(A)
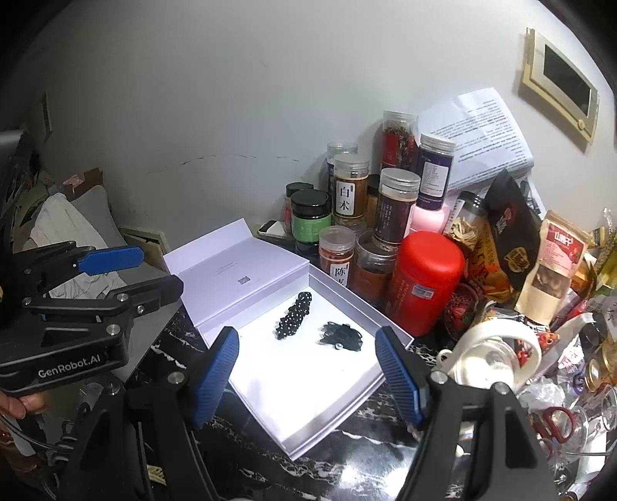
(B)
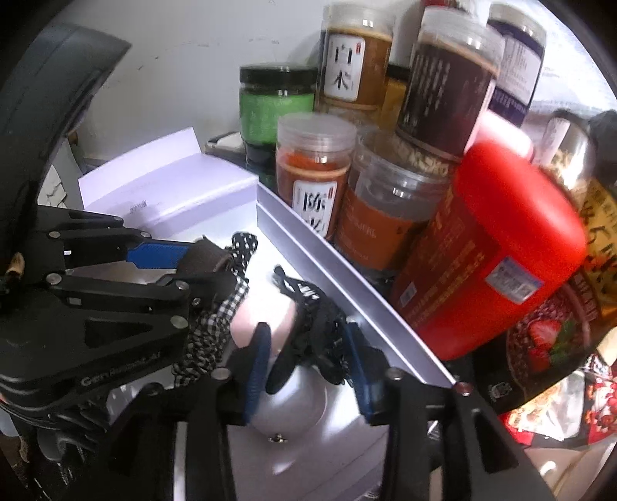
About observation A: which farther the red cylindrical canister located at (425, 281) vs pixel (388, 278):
pixel (388, 278)
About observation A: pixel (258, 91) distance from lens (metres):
0.404
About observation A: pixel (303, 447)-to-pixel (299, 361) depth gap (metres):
0.123
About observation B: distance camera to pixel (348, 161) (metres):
0.158
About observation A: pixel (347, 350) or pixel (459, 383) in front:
pixel (459, 383)
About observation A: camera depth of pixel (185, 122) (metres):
0.494
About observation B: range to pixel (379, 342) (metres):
0.149
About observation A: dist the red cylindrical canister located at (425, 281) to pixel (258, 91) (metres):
0.491
